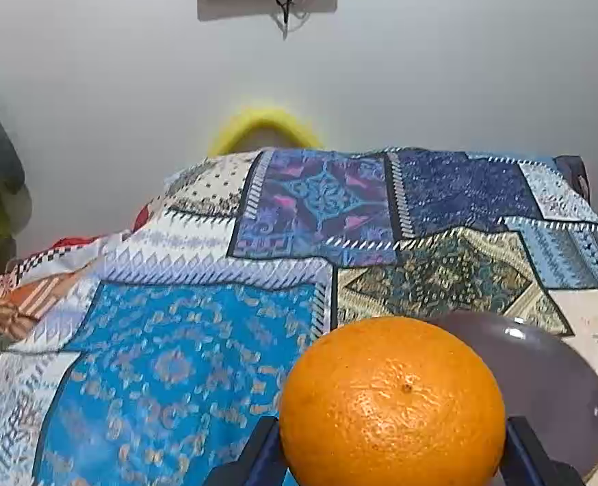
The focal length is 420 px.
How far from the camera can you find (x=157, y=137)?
129.6 centimetres

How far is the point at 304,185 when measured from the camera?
1.907ft

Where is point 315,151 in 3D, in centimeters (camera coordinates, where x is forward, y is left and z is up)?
(65.6, -2.2, 14.4)

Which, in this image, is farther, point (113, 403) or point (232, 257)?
point (232, 257)

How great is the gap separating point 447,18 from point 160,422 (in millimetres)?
1340

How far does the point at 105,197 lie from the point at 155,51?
1.694 feet

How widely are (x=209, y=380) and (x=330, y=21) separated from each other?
3.815 feet

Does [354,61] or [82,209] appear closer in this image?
[354,61]

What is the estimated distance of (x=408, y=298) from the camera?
1.367 ft

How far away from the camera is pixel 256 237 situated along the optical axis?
493 millimetres

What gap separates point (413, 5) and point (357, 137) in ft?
1.577

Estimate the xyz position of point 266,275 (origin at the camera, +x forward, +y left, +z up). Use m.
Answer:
(0.450, 0.035, -0.034)

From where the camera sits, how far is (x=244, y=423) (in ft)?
0.957

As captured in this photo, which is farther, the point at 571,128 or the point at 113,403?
the point at 571,128

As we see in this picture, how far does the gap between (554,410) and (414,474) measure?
263mm

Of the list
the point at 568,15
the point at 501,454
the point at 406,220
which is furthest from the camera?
the point at 568,15

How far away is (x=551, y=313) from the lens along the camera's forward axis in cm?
36.8

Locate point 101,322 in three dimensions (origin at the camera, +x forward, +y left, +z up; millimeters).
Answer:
(383, 200, -69)

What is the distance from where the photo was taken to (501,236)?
1.567 ft

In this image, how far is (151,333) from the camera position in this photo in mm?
353

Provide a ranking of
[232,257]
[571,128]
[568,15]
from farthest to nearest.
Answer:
1. [571,128]
2. [568,15]
3. [232,257]

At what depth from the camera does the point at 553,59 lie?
121.3cm

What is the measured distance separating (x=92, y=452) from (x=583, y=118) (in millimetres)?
1776
